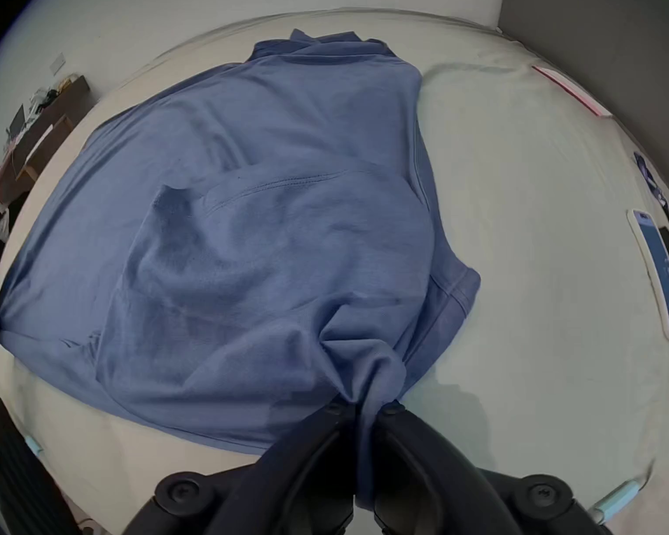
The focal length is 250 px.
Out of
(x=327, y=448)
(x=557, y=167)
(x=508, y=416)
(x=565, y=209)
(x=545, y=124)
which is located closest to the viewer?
(x=327, y=448)

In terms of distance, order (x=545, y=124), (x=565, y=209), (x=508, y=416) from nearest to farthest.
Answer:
(x=508, y=416) → (x=565, y=209) → (x=545, y=124)

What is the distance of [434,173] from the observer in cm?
17.1

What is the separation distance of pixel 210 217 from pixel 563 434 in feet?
0.984

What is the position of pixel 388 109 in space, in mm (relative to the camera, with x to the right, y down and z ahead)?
(46, -150, 201)

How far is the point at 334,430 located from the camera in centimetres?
7.2

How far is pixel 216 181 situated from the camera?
182mm

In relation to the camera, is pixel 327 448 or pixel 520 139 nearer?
pixel 327 448

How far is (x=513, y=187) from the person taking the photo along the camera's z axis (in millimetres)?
156

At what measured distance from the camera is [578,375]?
0.350 feet

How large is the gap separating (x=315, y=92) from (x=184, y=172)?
0.492 ft

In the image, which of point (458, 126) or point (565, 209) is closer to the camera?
point (565, 209)

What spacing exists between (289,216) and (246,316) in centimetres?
6.7

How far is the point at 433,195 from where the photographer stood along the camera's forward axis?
0.165 metres

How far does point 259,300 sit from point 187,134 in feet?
0.730

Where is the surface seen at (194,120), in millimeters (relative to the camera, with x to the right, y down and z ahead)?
(-168, -174, 233)

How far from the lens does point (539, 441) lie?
0.098 m

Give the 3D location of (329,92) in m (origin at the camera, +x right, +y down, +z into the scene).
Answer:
(-0.011, -0.179, 0.216)

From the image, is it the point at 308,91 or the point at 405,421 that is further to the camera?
the point at 308,91

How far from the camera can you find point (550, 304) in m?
0.128

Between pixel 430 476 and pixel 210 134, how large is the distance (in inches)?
11.70

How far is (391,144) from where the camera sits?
0.184 meters

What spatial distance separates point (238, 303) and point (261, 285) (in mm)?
19
